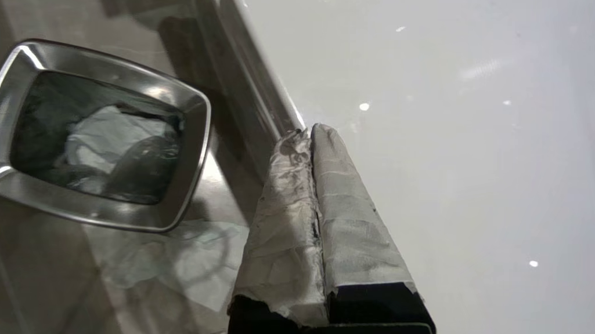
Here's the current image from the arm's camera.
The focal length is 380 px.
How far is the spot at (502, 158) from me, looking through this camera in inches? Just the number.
13.2
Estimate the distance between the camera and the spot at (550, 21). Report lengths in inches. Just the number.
13.7
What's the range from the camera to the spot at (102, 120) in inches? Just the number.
20.3
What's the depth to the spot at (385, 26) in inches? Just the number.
12.2
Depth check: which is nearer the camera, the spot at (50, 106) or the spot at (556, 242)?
spot at (556, 242)
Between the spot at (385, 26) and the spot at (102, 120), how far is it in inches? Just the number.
16.1
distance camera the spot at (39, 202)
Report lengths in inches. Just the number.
15.0
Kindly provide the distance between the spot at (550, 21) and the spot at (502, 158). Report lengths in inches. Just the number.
5.2
